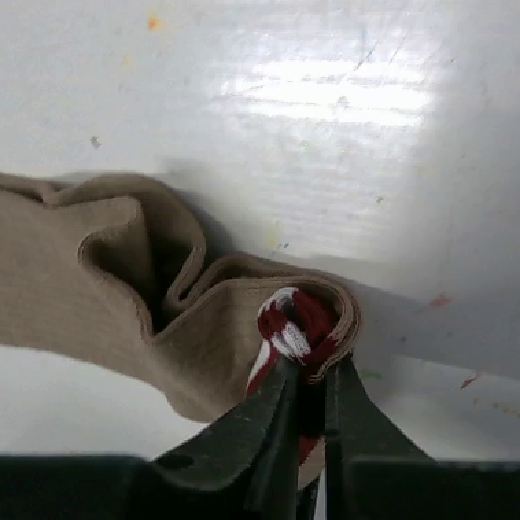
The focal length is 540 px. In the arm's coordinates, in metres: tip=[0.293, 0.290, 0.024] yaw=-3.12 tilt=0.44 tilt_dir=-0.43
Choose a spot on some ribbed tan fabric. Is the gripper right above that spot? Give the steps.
Ribbed tan fabric: pixel (88, 270)
Going straight down, the gripper lands at: (335, 332)
Offset right in the image ≈ -0.068 m
Offset up in the image ≈ 0.016 m
Image right, in the arm's axes = (cos(yaw), sin(yaw)) = (cos(-3.12), sin(-3.12)) = (-1.000, -0.022)
Image up, in the arm's axes = (-sin(yaw), cos(yaw)) = (0.022, -1.000)
Move = offset right × image right + offset up × image up = -0.068 × (-1.000, -0.022) + 0.016 × (0.022, -1.000) = (0.068, -0.015) m
Goal = tip + move = (0.293, 0.290) + (0.068, -0.015) = (0.361, 0.275) m
Distance to move = √(0.068² + (-0.015)²) = 0.070 m
Lined up (within 0.02 m)? 0.070 ≥ 0.02, so no
